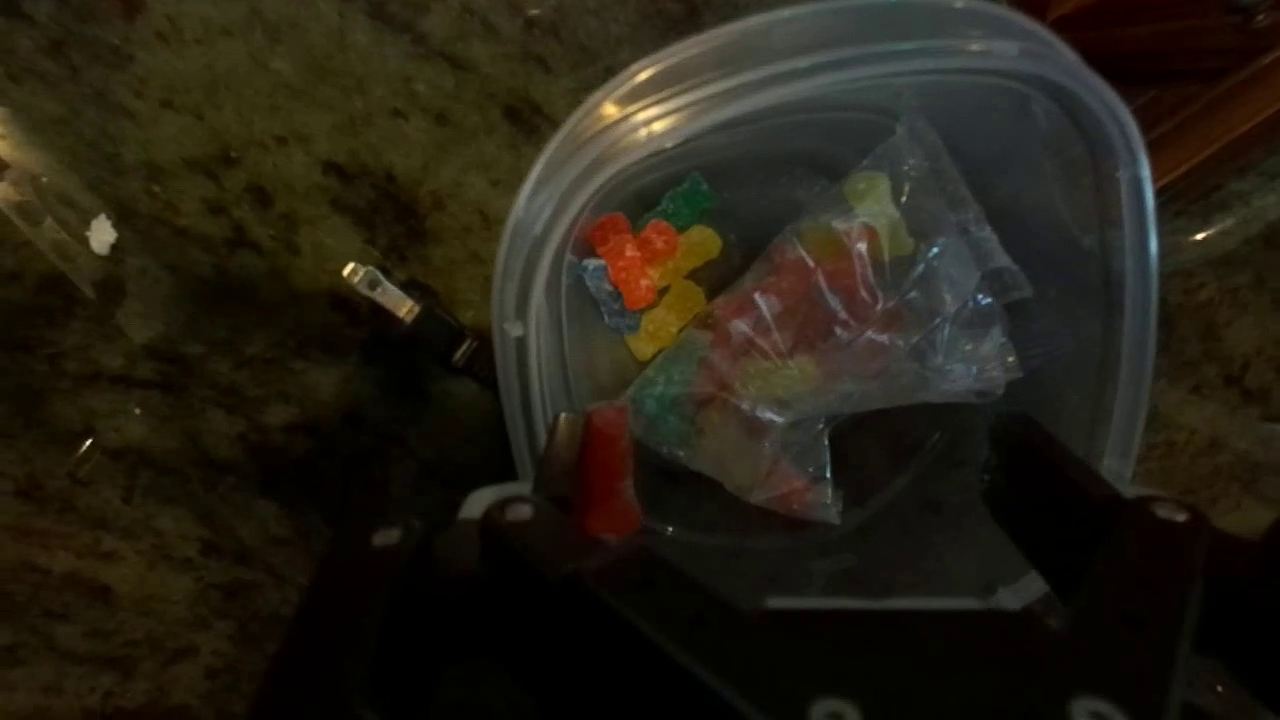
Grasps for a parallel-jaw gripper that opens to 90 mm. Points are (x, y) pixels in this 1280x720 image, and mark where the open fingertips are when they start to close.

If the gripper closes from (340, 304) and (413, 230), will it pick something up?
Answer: Yes

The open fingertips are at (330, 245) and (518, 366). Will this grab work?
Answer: Yes

